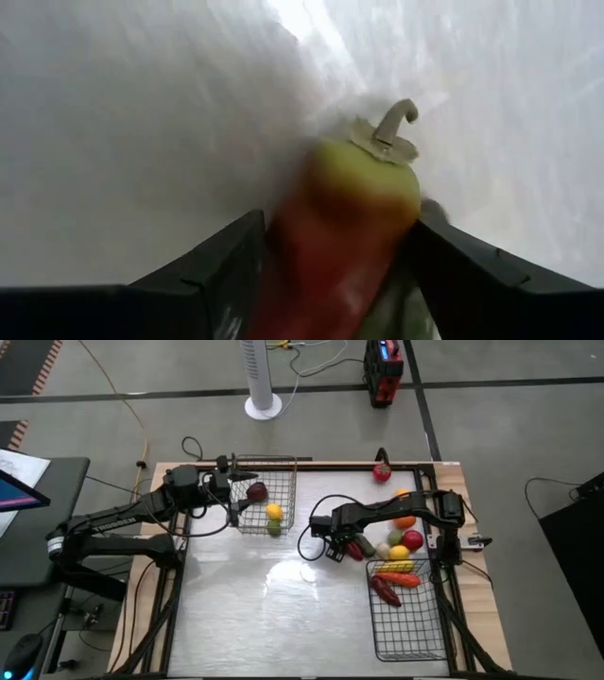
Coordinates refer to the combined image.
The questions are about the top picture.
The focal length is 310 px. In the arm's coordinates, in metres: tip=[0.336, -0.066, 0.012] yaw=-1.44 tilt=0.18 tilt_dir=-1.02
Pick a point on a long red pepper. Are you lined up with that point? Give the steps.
Long red pepper: pixel (344, 217)
Spot straight below the gripper: (335, 223)
Offset right in the image ~ -0.003 m
Offset up in the image ~ 0.011 m
Image right, in the arm's axes = (cos(yaw), sin(yaw)) = (cos(-1.44), sin(-1.44)) = (0.130, -0.991)
Image up, in the arm's axes = (-sin(yaw), cos(yaw)) = (0.991, 0.130)
Move = offset right * image right + offset up * image up = -0.003 * (0.130, -0.991) + 0.011 * (0.991, 0.130) = (0.011, 0.004) m
Goal = tip + move = (0.336, -0.066) + (0.011, 0.004) = (0.347, -0.062) m
Length of the move = sqrt(0.011**2 + 0.004**2) = 0.012 m
Lined up (within 0.02 m)? 0.012 < 0.02, so yes
